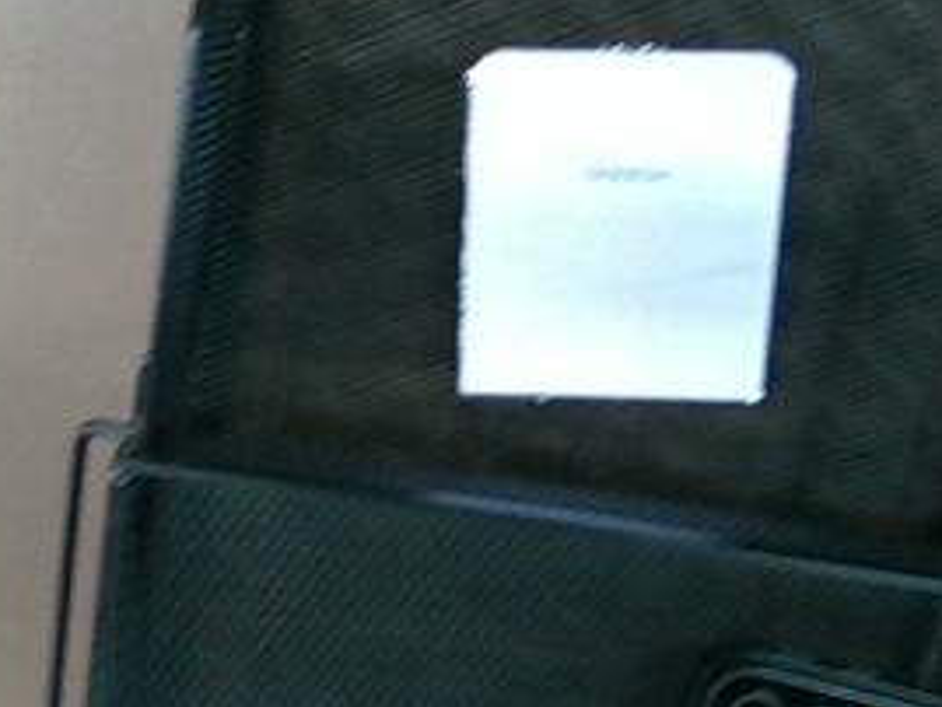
At a 10 cm opening, is the pale lavender-white phone too wide for the gripper fingers? (yes/no)
no
Which way must the pale lavender-white phone move to be centred horizontally in the photo, right or left?
left
